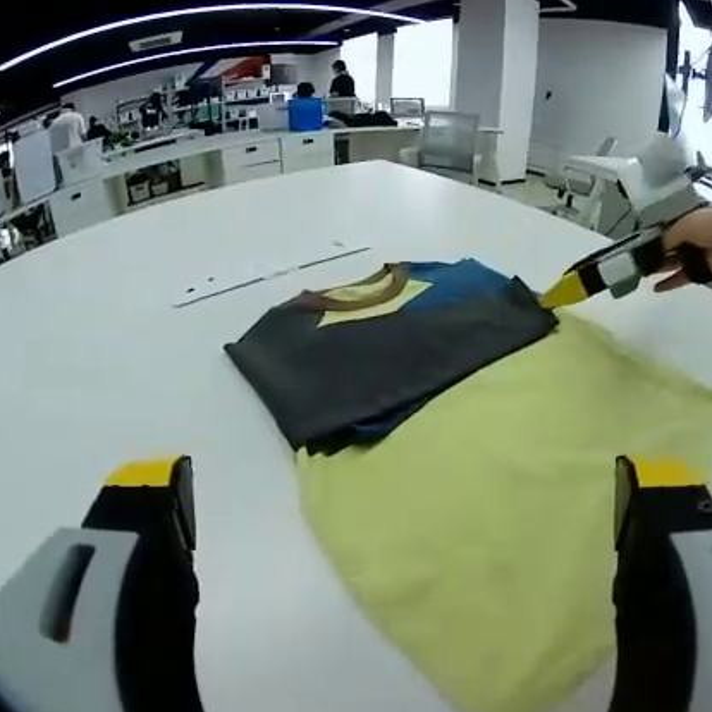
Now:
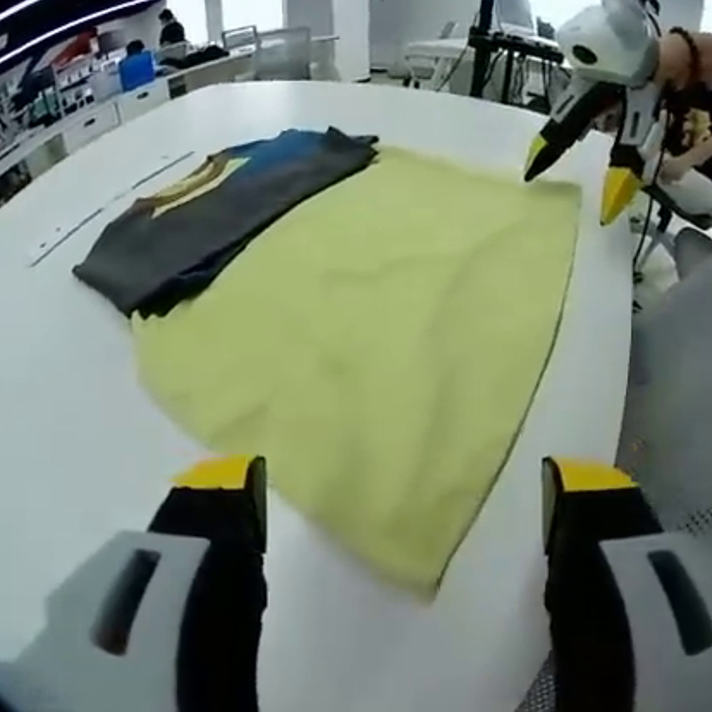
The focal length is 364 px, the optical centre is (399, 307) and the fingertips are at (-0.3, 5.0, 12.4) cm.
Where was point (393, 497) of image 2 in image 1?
[511, 690]
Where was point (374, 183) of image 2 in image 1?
[555, 359]
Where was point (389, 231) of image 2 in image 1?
[565, 430]
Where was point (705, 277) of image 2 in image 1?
out of view
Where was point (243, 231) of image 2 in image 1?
[423, 387]
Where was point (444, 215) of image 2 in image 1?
[615, 420]
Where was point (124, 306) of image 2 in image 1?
[289, 434]
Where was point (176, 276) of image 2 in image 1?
[351, 424]
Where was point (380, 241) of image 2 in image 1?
[557, 441]
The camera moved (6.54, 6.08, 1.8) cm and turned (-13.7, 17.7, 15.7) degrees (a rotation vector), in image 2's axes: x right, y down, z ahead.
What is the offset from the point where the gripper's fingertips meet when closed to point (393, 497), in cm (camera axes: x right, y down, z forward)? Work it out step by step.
Match in image 1: (511, 690)
Lens distortion: too large to triangulate
Estimated depth: about 13.8 cm
Right of the camera: about -0.3 cm
Down from the camera: about 8.0 cm
From the fingertips = (right, down, depth) - fingertips = (-0.3, 8.0, 13.8) - (-0.3, 5.0, 12.4) = (0.0, 3.0, 1.4) cm
If I closed now, would that point be between the fingertips? no
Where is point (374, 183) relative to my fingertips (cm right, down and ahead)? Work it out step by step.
Match in image 1: (555, 359)
Lens distortion: too large to triangulate
Estimated depth: about 33.2 cm
Right of the camera: about -2.5 cm
Down from the camera: about -11.8 cm
From the fingertips = (right, down, depth) - fingertips = (-2.5, -11.8, 33.2) - (-0.3, 5.0, 12.4) = (-2.2, -16.8, 20.8) cm
If I closed now, would that point be between the fingertips? no
